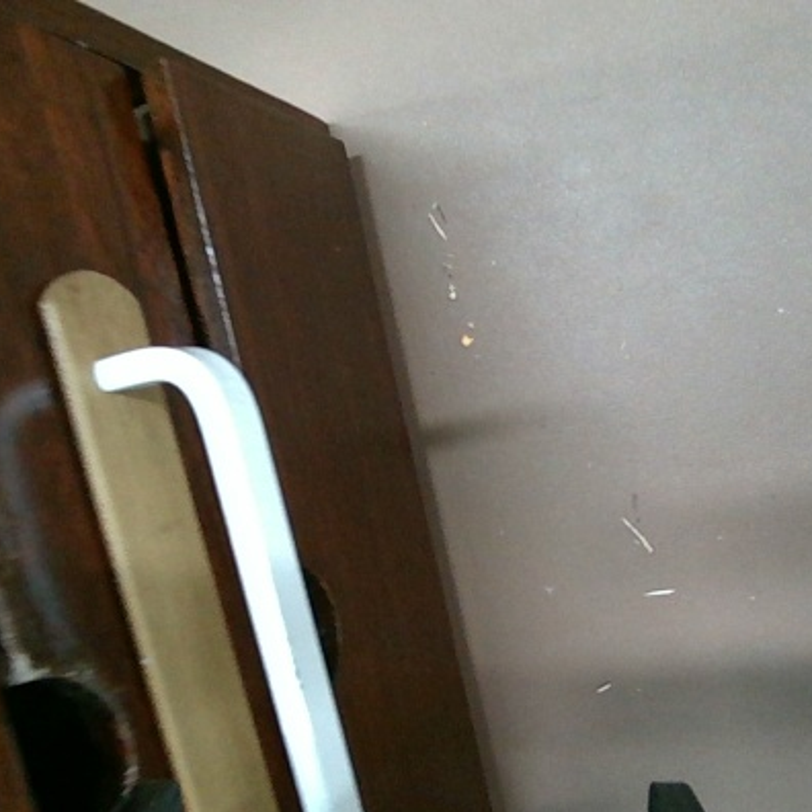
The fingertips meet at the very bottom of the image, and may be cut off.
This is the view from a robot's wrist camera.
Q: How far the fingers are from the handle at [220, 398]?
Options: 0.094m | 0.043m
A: 0.094m
